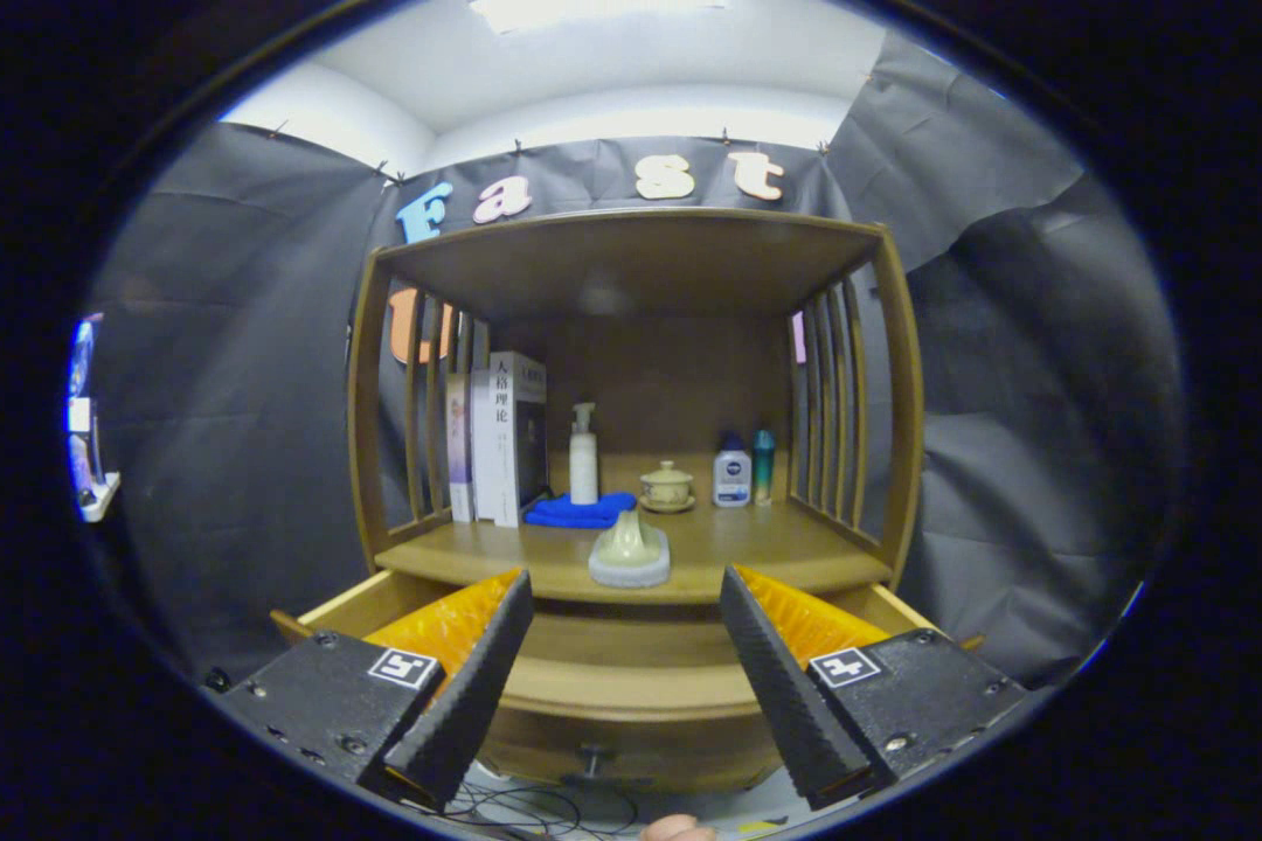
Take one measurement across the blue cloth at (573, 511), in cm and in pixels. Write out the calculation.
Actual size ~ 14.9 cm
Opposite edges: (525, 513), (631, 509)
Size in the image = sqrt((631 - 525)**2 + (513 - 509)**2) = 106 px
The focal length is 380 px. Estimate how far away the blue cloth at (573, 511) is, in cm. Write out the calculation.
Distance from the camera = focal length * actual size / size in the image = 380 * 14.9 / 106 = 53.4 cm
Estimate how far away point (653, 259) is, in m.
0.389
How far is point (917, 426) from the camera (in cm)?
25.5
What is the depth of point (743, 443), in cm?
60.2
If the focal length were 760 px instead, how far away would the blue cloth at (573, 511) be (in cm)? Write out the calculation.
Distance from the camera = focal length * actual size / size in the image = 760 * 14.9 / 106 = 106.8 cm
